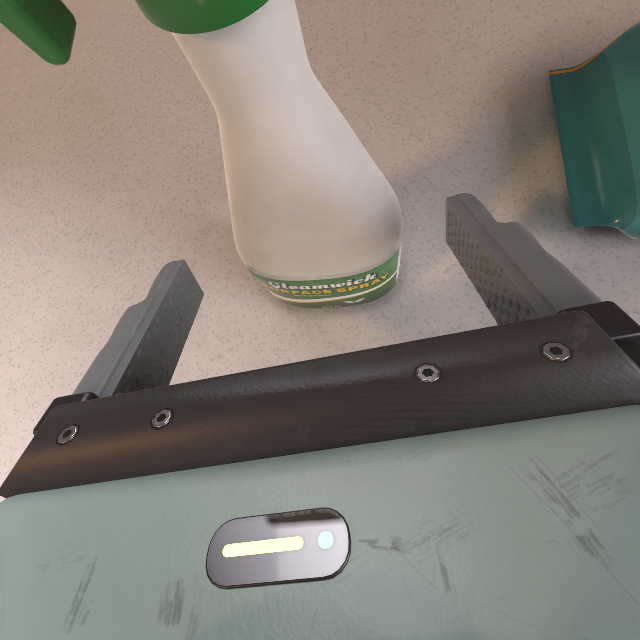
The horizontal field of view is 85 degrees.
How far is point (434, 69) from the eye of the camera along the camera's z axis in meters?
0.244

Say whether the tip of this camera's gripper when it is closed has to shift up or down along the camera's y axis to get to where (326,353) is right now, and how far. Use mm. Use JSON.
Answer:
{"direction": "down", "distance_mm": 51}

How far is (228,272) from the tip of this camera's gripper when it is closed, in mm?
105

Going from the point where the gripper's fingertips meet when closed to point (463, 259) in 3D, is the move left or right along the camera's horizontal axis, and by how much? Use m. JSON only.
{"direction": "right", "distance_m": 0.056}

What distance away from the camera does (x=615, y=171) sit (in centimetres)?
17.6

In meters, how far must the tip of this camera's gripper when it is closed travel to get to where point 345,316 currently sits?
0.073

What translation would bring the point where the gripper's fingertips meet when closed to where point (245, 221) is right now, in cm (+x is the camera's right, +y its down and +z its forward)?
(-2.6, -0.7, -1.8)

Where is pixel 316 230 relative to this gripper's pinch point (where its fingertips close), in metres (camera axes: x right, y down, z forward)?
(0.001, -0.003, -0.019)

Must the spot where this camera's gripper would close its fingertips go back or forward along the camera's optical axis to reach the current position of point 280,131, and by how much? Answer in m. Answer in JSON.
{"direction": "back", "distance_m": 0.060}

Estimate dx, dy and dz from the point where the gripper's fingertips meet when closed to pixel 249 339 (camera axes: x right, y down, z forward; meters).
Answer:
(-0.043, 0.043, 0.072)

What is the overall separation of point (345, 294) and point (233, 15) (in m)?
0.133

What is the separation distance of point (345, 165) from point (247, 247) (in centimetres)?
5.8

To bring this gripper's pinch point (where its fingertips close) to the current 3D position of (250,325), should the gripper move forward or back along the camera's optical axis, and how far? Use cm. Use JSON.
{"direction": "forward", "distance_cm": 7.5}

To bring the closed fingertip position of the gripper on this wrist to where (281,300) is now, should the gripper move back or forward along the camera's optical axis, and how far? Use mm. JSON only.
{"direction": "forward", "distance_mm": 63}

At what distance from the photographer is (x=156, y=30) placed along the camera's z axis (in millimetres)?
303

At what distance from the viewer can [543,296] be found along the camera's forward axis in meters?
0.083

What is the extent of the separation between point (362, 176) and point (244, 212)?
44 mm

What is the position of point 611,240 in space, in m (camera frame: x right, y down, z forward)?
(0.166, -0.045, 0.197)

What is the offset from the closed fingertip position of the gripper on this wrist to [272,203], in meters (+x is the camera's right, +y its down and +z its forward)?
(-0.013, -0.008, -0.036)

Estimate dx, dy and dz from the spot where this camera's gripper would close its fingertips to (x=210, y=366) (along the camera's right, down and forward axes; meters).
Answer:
(-0.068, 0.060, 0.073)
